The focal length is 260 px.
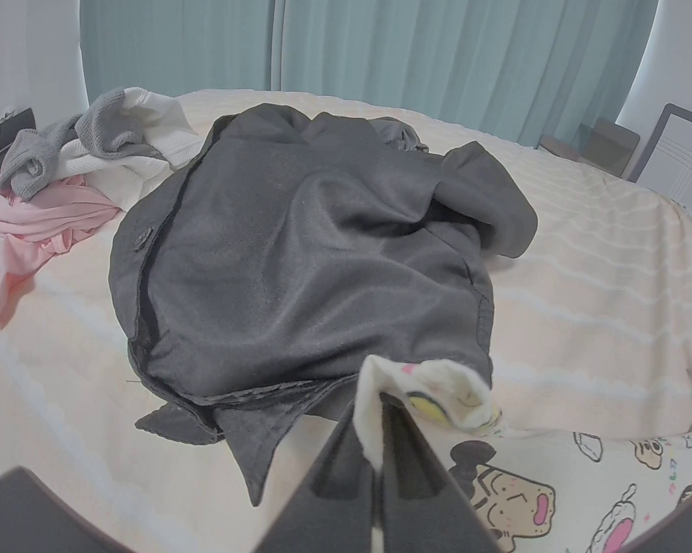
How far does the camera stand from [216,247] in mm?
101

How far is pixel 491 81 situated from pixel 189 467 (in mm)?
1426

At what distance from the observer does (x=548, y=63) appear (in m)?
0.727

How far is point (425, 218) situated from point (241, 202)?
0.099m

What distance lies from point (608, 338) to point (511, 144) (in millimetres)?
832

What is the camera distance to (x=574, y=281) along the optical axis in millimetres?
229

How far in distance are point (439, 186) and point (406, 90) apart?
1180 millimetres

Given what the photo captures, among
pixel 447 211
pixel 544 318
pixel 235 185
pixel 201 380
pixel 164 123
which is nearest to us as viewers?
pixel 201 380

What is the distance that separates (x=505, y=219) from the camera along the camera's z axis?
0.164m

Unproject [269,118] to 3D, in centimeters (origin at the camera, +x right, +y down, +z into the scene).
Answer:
(-6.2, -12.2, 17.9)

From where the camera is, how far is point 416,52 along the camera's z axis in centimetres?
85.6

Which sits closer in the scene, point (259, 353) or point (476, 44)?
point (259, 353)

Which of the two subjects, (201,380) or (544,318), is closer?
(201,380)

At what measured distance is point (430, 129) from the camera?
2.111 feet

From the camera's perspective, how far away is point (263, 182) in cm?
12.0

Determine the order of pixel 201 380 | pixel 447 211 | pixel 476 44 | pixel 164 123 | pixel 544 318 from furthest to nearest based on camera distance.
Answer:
pixel 476 44 > pixel 164 123 > pixel 544 318 > pixel 447 211 > pixel 201 380

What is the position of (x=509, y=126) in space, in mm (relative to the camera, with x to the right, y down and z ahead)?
(777, -730, 975)

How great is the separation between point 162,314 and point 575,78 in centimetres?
163.2

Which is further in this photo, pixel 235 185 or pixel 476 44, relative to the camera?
pixel 476 44

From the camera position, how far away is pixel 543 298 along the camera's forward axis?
20.6 centimetres

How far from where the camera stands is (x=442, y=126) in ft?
2.351

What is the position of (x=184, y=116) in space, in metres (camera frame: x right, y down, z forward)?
(-0.224, -0.211, 0.284)

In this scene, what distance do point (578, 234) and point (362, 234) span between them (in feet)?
1.365
